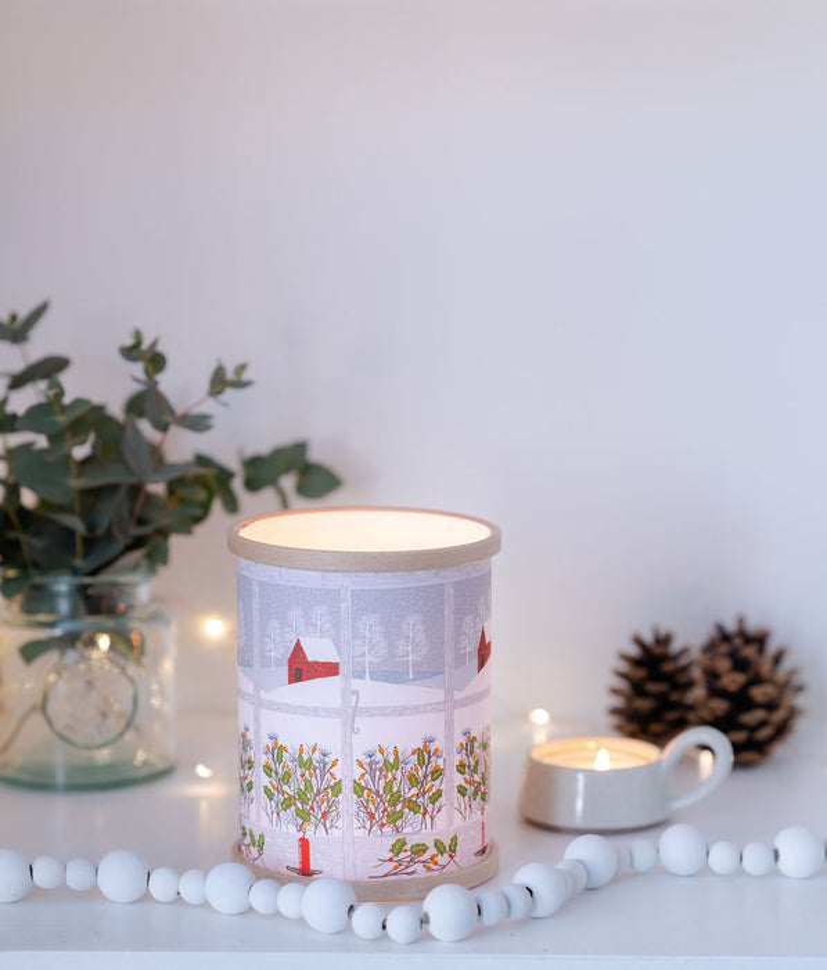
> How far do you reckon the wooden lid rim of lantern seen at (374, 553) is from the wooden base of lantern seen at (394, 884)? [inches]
That's roughly 4.7 in.
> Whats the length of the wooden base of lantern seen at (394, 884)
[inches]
I'd guess 3.6 in.
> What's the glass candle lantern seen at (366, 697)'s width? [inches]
That'd be about 3.5 in.
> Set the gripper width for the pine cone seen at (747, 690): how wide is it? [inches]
It's about 1.9 in across.
